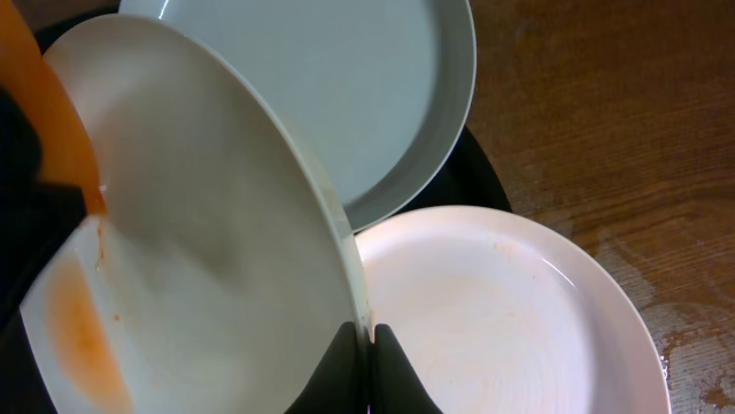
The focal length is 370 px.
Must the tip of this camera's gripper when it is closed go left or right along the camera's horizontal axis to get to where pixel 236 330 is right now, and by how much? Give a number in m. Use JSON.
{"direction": "left", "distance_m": 0.047}

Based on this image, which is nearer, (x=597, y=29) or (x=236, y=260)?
(x=236, y=260)

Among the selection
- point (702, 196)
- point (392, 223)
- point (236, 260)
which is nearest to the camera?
point (236, 260)

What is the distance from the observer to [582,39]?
0.249 meters

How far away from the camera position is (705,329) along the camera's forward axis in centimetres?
22.9

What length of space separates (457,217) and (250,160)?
4.59 inches

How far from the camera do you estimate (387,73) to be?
0.710 feet

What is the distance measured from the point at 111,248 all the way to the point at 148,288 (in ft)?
0.074

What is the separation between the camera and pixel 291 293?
12.5 cm

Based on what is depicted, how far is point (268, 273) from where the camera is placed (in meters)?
0.129

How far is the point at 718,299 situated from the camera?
0.231m

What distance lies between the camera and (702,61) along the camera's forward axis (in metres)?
0.251

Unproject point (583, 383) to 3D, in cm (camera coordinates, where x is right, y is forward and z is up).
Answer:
(13.1, 22.0, -10.6)

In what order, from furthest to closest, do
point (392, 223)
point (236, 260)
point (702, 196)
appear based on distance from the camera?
point (702, 196)
point (392, 223)
point (236, 260)

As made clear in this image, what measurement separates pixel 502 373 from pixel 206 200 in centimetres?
18.6

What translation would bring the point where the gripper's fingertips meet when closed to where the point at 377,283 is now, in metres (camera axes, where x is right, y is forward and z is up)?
(0.008, 0.117, -0.009)

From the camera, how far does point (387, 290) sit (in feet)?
0.696

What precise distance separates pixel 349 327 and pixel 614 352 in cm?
19.8

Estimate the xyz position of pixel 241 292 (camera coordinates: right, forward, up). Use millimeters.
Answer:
(-44, 134, -31)

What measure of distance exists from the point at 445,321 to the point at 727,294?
18.3 cm

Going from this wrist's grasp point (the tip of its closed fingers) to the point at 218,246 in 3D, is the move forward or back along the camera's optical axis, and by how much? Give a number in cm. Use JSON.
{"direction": "forward", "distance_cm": 4.0}

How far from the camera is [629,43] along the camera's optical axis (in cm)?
25.0

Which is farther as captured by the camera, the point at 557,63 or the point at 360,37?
the point at 557,63

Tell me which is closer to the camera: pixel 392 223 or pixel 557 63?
pixel 392 223

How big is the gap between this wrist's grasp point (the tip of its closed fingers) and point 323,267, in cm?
3.2

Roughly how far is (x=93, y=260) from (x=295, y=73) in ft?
0.460

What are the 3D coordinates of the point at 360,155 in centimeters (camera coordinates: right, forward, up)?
(-0.2, 21.8, 2.9)
